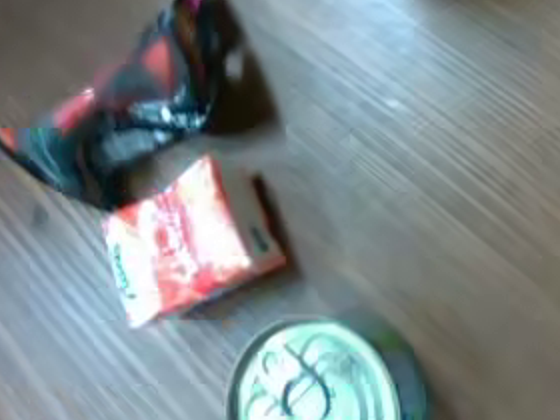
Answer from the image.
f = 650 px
Of the two, the small red box at 185,243 and pixel 539,149, the one nearest the camera is pixel 539,149.
Measured from the camera, pixel 559,139 is 239 millimetres away.
Relative to the camera, the black-and-red packet at 135,101 sits at a depth of 316 millimetres.
From where the picture was taken, the tin can at 325,413 is about 242 millimetres away.
Between pixel 247,303 and pixel 291,361, the lens is nearest to pixel 291,361.
The photo places pixel 123,75 at a depth of 318 millimetres.
The camera depth at pixel 265,229 is 293 millimetres.
